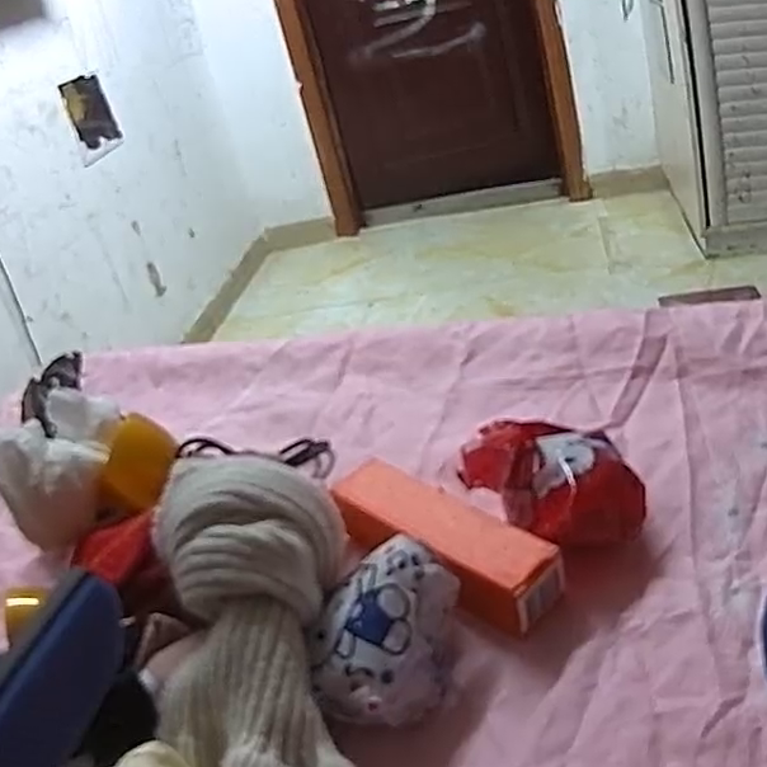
If a pointer landed on the white printed wrapper seen at column 382, row 630 when it was meant for the red wrapper seen at column 554, row 465, which direction would correct it, left or right? Right
In a mirror-image copy of this picture, where would the white printed wrapper seen at column 382, row 630 be relative to the red wrapper seen at column 554, row 465: left or right? Right
